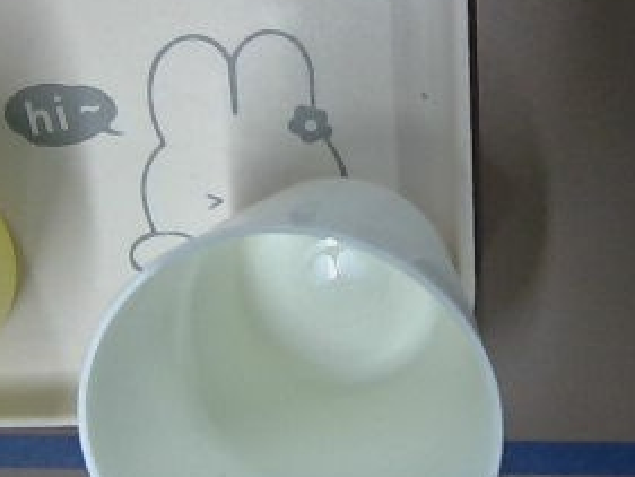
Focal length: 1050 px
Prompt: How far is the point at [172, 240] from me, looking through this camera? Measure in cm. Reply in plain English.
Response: 27.8 centimetres, roughly.

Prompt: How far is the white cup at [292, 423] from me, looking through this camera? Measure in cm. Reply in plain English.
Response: 25.8 centimetres, roughly.

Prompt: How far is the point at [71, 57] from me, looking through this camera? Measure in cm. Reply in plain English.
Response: 26.7 centimetres, roughly.

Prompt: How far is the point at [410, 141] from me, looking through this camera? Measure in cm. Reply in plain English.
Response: 26.0 centimetres, roughly.

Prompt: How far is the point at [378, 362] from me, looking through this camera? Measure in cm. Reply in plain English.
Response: 27.9 centimetres, roughly.

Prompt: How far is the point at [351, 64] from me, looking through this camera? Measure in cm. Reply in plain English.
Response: 25.7 centimetres, roughly.

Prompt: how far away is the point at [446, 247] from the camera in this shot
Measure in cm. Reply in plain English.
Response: Its depth is about 26.3 centimetres.

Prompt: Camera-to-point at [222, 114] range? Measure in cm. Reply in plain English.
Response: Estimated at 26.6 centimetres.

